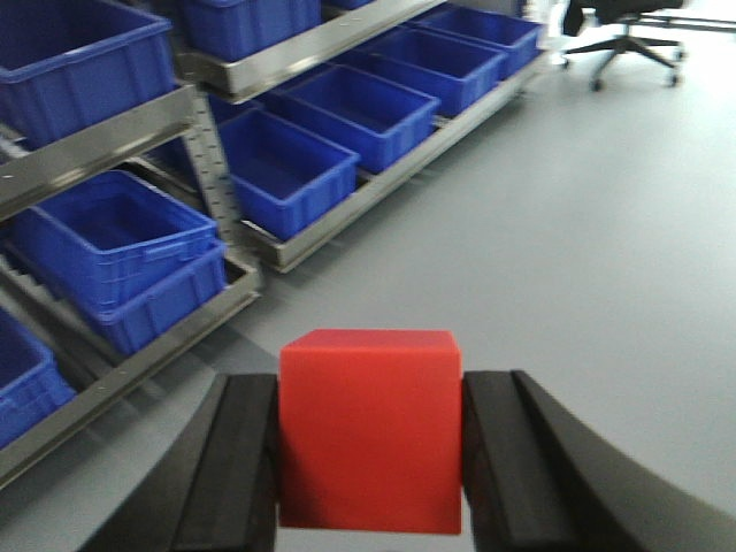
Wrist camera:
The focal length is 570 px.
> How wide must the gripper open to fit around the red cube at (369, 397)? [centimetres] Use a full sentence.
The physical width of the red cube at (369, 397) comes out to 3.3 centimetres.
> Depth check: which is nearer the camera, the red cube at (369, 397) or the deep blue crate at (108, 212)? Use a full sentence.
In this photo, of the red cube at (369, 397) and the deep blue crate at (108, 212), the one closer to the camera is the red cube.
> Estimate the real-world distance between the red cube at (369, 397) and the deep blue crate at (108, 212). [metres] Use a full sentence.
The vector from the red cube at (369, 397) to the deep blue crate at (108, 212) has a length of 1.700 metres.
